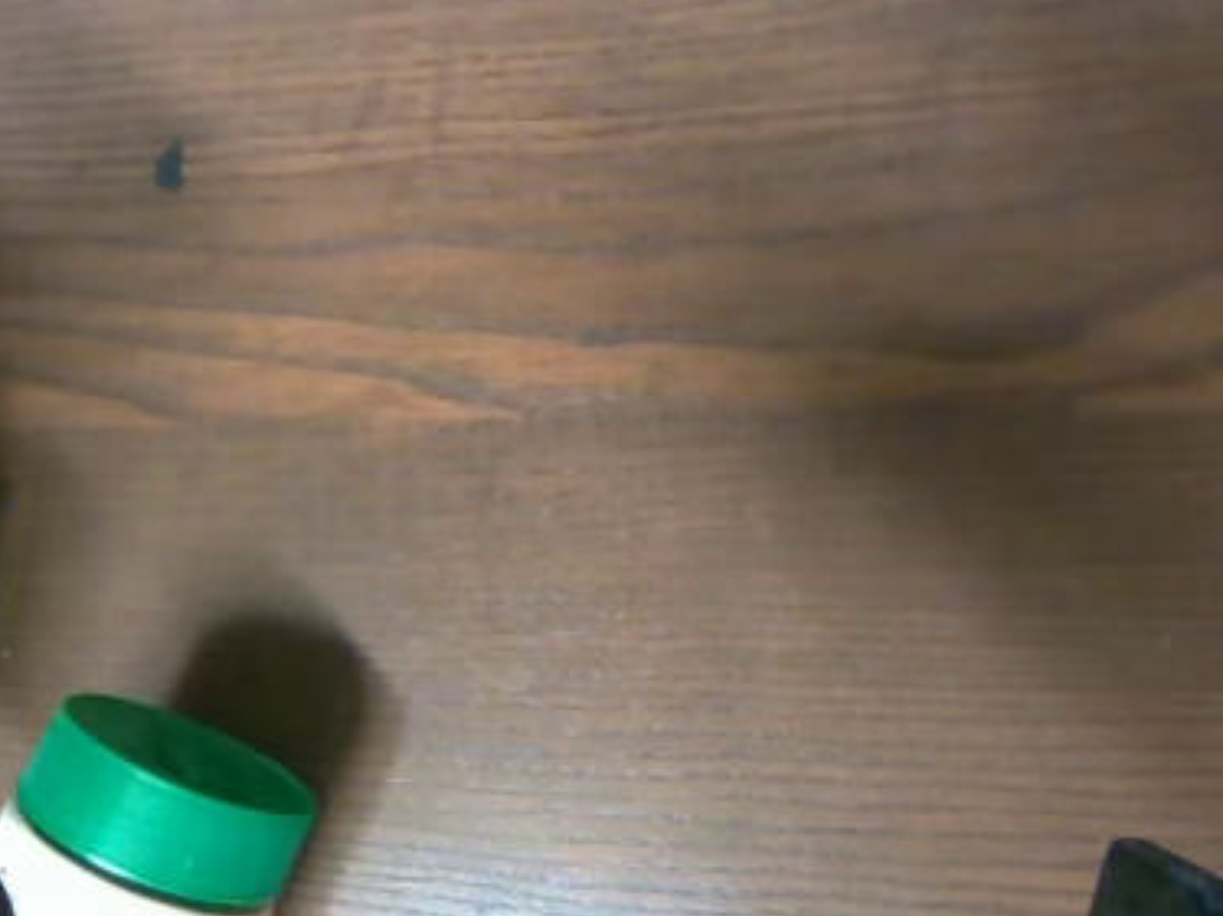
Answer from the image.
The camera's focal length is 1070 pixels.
how wide would u say the green lid at (174, 809) is
A: 259 millimeters
B: 128 millimeters
C: 63 millimeters
Answer: C
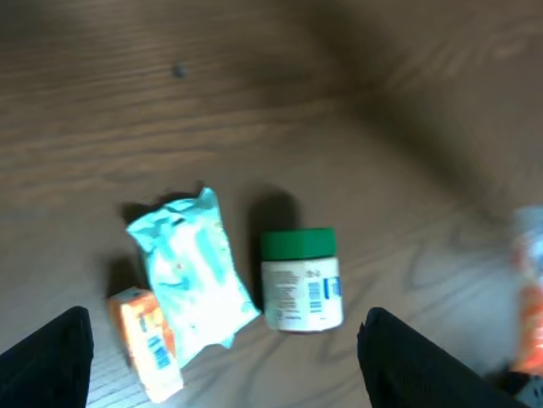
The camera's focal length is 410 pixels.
how wide would u say the jar at (302, 290) is
A: 65 millimeters
B: 96 millimeters
C: 30 millimeters
D: 44 millimeters
Answer: A
